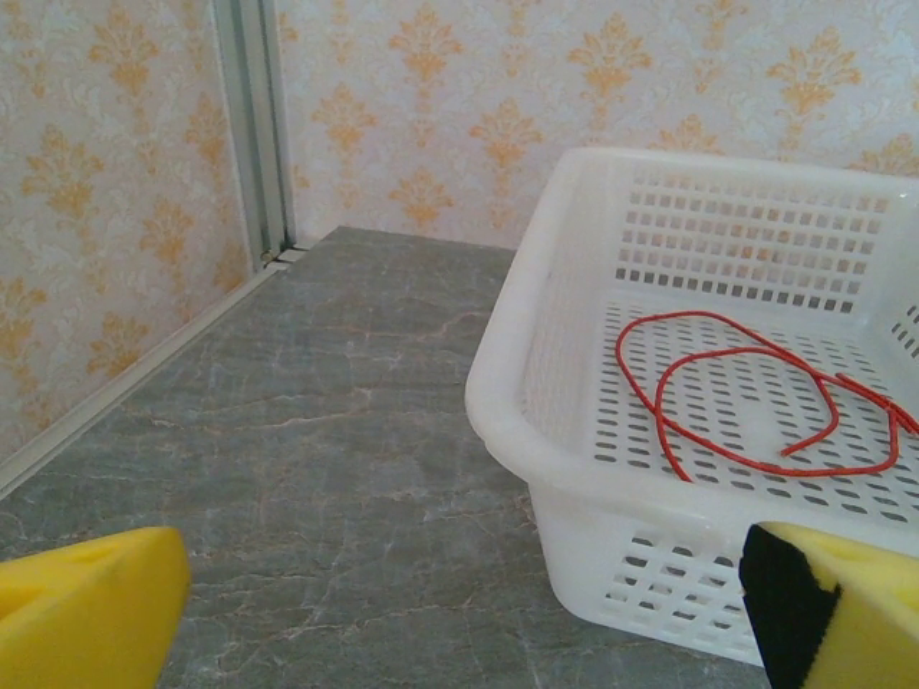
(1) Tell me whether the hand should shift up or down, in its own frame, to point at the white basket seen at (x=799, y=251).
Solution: down
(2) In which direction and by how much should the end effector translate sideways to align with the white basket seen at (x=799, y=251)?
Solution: 23.5 centimeters right
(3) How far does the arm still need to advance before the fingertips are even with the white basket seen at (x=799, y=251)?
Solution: 31.4 centimeters
